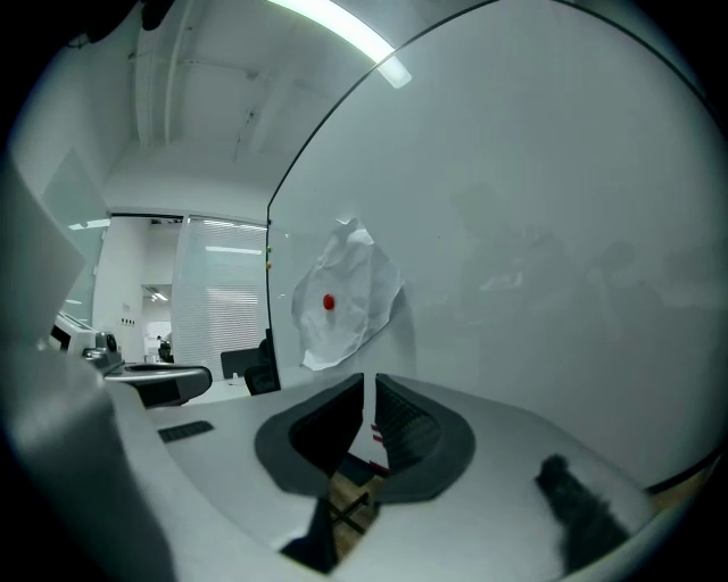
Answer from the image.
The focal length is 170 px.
[request] Does the paper at (x=355, y=279) sit beyond the 200 millimeters mark from the camera? (Y/N)
[reply] Y.
[request] Which is further off, the spot at (x=321, y=189) or the spot at (x=502, y=230)? Use a full sentence.
[reply] Comparing the spot at (x=321, y=189) with the spot at (x=502, y=230), the object at greater depth is the spot at (x=321, y=189).
[request] If I'm looking through this camera, how far away is the spot at (x=321, y=246)? Use a full sentence.
[reply] The z-distance from the camera to the spot at (x=321, y=246) is 353 millimeters.
[request] Need depth of the spot at (x=515, y=208) from the camera. Use a full sentence.
[reply] Seen from the camera, the spot at (x=515, y=208) lies at a depth of 125 millimeters.
[request] From where this photo was taken, how far away is the spot at (x=321, y=241)? Use a full sentence.
[reply] The spot at (x=321, y=241) sits 354 millimeters from the camera.
[request] Order the spot at (x=239, y=319) and the spot at (x=452, y=335) by distance to the camera: which is closest? Use a full sentence.
[reply] Of the spot at (x=239, y=319) and the spot at (x=452, y=335), the lower depth value goes to the spot at (x=452, y=335).
